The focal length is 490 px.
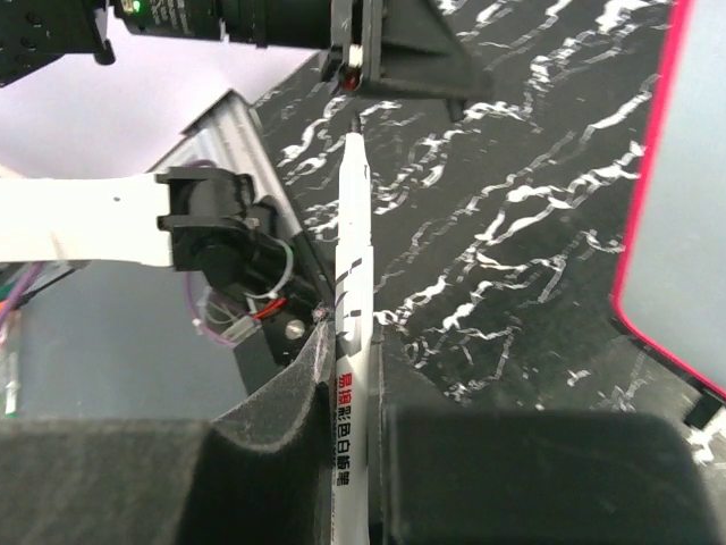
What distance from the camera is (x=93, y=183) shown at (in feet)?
1.258

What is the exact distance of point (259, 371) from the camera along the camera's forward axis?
1.584ft

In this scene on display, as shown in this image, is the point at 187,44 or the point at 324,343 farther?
the point at 187,44

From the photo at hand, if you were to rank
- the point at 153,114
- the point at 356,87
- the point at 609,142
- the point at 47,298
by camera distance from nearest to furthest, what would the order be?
1. the point at 356,87
2. the point at 609,142
3. the point at 153,114
4. the point at 47,298

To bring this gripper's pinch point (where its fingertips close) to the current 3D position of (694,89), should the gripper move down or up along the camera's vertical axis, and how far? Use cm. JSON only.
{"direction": "up", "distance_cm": 8.7}

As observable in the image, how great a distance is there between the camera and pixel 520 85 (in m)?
0.455

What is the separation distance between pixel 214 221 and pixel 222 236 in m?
0.015

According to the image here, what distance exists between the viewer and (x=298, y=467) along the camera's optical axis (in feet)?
0.174

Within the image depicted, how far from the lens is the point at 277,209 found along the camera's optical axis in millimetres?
555

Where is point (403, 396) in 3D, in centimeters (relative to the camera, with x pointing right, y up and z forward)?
(0.7, -2.2, 8.7)

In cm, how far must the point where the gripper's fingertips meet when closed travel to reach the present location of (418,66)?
18.8

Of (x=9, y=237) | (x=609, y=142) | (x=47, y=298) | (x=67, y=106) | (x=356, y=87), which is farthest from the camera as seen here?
(x=47, y=298)

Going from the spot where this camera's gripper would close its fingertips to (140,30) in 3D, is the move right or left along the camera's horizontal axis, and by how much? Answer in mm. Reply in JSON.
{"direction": "left", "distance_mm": 112}

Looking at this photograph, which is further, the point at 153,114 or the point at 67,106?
the point at 153,114

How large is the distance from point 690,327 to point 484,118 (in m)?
0.272

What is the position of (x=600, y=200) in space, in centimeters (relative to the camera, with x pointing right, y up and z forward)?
(18.7, 5.7, 37.8)

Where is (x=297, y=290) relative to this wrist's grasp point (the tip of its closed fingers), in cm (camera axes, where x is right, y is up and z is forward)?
(-6.2, 0.2, 34.3)

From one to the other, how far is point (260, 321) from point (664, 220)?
0.377 metres

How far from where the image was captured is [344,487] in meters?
0.097

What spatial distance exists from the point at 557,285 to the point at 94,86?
1.915 feet

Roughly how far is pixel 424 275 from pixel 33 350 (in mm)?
590

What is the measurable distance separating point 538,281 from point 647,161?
0.568 feet

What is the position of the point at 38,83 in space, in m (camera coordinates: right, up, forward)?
(-0.376, 0.219, 0.583)

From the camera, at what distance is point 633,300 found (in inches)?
11.66

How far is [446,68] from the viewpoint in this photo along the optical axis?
28.1cm

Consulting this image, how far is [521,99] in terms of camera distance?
0.449m

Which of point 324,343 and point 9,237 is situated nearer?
point 324,343
